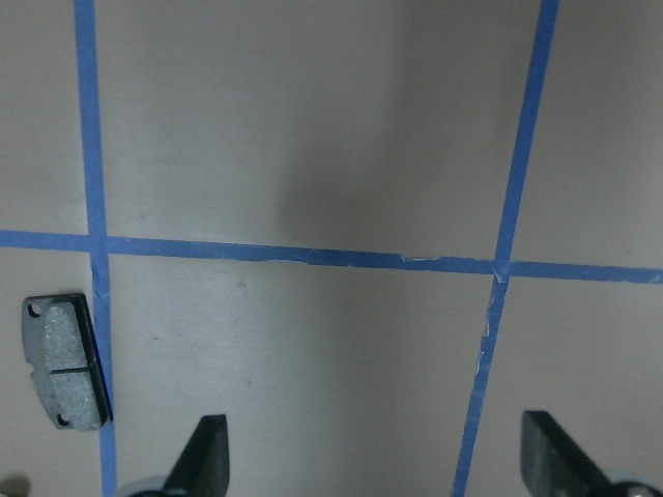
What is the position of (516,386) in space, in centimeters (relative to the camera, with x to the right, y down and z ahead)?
(12.2, 9.2, 32.3)

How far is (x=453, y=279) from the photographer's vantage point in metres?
0.296

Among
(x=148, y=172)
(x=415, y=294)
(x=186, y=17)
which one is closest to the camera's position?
(x=186, y=17)

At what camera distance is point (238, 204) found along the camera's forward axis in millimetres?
273

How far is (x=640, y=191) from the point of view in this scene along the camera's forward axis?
0.289 m

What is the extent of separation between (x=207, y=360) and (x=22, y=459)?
14.1 cm

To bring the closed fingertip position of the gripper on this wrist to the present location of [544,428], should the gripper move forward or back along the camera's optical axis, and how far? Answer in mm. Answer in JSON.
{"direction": "back", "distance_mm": 29}

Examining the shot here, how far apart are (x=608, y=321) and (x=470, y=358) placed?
0.093 m

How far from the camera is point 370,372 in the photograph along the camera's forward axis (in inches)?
12.22

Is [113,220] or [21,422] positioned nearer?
[113,220]

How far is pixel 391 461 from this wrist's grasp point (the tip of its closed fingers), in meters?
0.195

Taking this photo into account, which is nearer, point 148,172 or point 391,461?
point 148,172

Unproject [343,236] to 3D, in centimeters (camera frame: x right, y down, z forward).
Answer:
(0.5, -0.8, 28.3)

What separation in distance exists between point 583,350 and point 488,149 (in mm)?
153

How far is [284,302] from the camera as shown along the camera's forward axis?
292 millimetres

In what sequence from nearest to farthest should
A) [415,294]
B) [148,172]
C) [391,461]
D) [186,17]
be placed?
[186,17]
[148,172]
[415,294]
[391,461]

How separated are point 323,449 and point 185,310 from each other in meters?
0.134

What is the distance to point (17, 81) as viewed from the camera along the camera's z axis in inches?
9.67

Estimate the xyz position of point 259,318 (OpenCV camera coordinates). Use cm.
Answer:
(-4.6, 4.2, 29.4)

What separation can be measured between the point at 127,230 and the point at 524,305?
0.245 meters

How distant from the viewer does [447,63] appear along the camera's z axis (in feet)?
0.850

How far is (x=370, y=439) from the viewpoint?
12.83 inches

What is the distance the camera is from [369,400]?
317mm

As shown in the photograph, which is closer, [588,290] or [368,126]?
[368,126]

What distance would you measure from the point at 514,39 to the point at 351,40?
0.088 metres

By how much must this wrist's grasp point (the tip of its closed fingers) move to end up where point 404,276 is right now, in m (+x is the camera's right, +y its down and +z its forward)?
(0.030, -0.041, 0.133)

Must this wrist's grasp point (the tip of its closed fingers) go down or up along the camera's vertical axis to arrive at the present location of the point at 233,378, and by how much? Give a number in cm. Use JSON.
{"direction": "down", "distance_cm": 2.4}
